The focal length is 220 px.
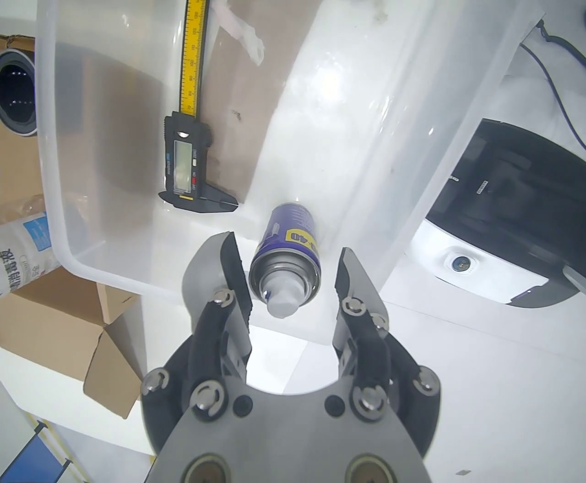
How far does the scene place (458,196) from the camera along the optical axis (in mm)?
646

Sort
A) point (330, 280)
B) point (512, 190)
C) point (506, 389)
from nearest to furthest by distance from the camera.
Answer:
point (330, 280) < point (512, 190) < point (506, 389)

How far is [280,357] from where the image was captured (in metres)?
0.30

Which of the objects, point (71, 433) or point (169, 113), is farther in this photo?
point (71, 433)

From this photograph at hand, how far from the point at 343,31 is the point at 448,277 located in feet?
2.34

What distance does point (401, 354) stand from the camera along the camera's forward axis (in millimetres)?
79

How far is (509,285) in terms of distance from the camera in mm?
628

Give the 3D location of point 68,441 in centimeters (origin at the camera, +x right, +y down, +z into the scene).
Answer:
(-258.7, 222.8, 222.1)

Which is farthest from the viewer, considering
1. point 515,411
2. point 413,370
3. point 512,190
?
point 515,411

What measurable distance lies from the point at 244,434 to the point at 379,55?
0.23 m

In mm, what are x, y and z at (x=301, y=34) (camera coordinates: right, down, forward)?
(9, -155, 148)

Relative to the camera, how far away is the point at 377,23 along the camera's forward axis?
14.2 cm

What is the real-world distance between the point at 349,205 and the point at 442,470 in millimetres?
3049

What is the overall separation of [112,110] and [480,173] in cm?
83.5

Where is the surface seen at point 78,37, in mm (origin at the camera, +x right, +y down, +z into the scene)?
(-168, -172, 151)

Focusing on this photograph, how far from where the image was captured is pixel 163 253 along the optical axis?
237mm

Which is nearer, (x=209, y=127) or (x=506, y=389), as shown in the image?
(x=209, y=127)

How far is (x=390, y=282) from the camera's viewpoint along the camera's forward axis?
1021 mm

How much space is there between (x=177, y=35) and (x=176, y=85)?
0.03 metres

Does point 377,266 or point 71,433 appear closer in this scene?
point 377,266

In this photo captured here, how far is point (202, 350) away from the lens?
7.5 cm

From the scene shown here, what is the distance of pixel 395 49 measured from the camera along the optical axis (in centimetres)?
14.8

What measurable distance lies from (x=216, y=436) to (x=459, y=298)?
1313mm
